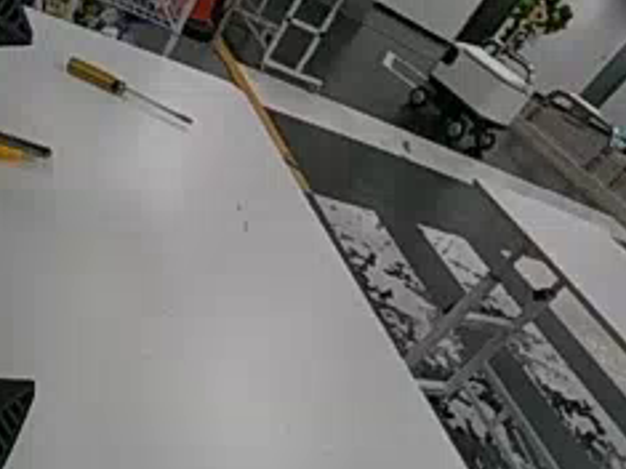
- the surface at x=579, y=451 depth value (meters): 2.28
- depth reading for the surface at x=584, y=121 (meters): 7.01
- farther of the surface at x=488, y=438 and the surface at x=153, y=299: surface at x=488, y=438
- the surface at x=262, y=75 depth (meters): 3.63
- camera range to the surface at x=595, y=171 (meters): 6.49
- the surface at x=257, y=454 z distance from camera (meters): 0.43
